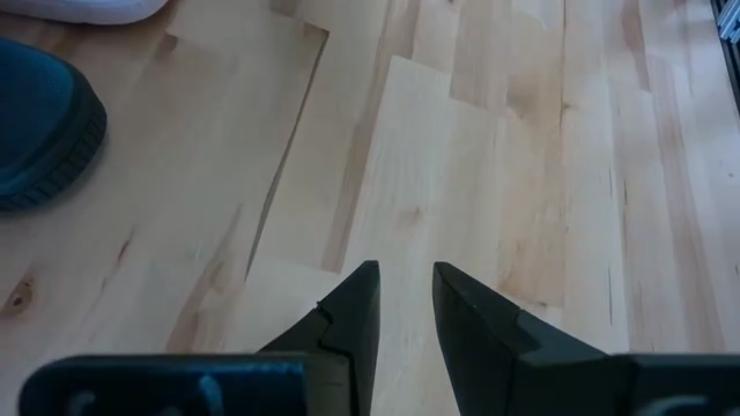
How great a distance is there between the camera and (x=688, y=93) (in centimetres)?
32.8

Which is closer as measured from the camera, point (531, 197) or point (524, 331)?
point (524, 331)

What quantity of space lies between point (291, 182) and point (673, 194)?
0.278 metres

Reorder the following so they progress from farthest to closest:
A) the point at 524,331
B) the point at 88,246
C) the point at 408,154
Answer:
1. the point at 408,154
2. the point at 88,246
3. the point at 524,331

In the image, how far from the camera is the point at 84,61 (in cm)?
19.4

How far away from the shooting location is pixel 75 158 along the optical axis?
0.157 metres

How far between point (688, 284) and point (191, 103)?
1.088 ft

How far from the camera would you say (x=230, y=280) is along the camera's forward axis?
6.90 inches

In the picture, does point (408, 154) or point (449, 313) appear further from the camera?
point (408, 154)

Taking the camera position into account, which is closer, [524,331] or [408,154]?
[524,331]

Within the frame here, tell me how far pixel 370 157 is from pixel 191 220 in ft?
0.332

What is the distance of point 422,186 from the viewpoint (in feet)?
0.727

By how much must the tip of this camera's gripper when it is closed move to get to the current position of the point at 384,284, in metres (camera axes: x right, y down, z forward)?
(-0.004, 0.019, 0.085)

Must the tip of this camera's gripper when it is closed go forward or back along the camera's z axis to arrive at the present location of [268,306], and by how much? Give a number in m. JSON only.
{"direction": "forward", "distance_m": 0.066}

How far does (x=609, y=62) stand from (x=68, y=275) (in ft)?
1.303

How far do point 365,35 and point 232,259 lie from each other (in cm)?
17.2

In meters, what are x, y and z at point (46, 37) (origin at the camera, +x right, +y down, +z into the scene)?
(-0.170, -0.091, 0.194)

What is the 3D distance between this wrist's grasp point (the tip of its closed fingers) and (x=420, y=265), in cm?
9.6

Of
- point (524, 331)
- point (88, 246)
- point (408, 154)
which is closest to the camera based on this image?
point (524, 331)

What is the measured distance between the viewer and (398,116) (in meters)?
0.235

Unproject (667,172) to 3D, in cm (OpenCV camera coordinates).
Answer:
(22.5, -2.9, 28.3)

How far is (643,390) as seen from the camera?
3.5 cm

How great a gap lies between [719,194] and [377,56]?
0.938 ft

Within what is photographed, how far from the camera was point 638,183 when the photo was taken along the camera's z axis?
0.889ft

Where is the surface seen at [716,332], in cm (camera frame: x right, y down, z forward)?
(22.2, 7.8, 24.0)

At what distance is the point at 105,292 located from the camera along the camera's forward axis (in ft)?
0.526

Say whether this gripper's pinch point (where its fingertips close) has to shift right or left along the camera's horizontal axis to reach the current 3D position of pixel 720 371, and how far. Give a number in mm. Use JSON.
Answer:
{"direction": "right", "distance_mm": 23}
